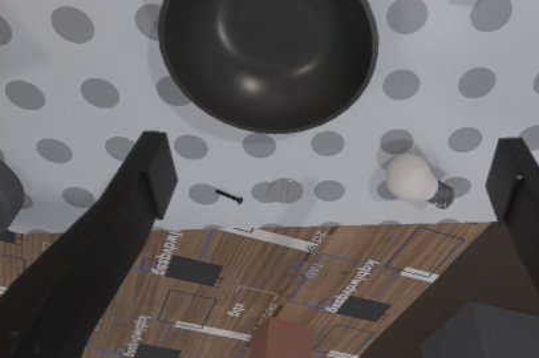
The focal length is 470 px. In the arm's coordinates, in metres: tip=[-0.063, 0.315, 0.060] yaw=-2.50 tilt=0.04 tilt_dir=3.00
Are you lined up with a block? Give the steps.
Block: at (280, 345)
Going straight down, the gripper lands at: (327, 3)
Offset right in the picture ~ -0.041 m
Offset up in the picture ~ -0.330 m
Picture right, in the arm's axes = (cos(yaw), sin(yaw)) = (cos(-2.50), sin(-2.50)) = (-0.801, -0.598)
Picture up, in the arm's axes = (-sin(yaw), cos(yaw)) = (0.598, -0.801)
Move = offset right * picture right + offset up * picture up = -0.041 * (-0.801, -0.598) + (-0.330) * (0.598, -0.801) = (-0.164, 0.289) m
Target = tip + move = (-0.063, 0.315) + (-0.164, 0.289) = (-0.227, 0.604) m
Distance to move = sqrt((-0.164)**2 + 0.289**2) = 0.332 m
Lined up (within 0.02 m)? 0.332 >= 0.02, so no
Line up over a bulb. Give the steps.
Bulb: at (417, 182)
Going straight down, the gripper lands at: (327, 3)
Offset right in the picture ~ 0.058 m
Offset up in the picture ~ -0.112 m
Picture right, in the arm's axes = (cos(yaw), sin(yaw)) = (cos(-2.50), sin(-2.50)) = (-0.801, -0.598)
Picture up, in the arm's axes = (-sin(yaw), cos(yaw)) = (0.598, -0.801)
Move = offset right * picture right + offset up * picture up = 0.058 * (-0.801, -0.598) + (-0.112) * (0.598, -0.801) = (-0.113, 0.055) m
Target = tip + move = (-0.063, 0.315) + (-0.113, 0.055) = (-0.176, 0.370) m
Distance to move = sqrt((-0.113)**2 + 0.055**2) = 0.126 m
Lined up to begin with (within 0.02 m)? 0.126 >= 0.02, so no
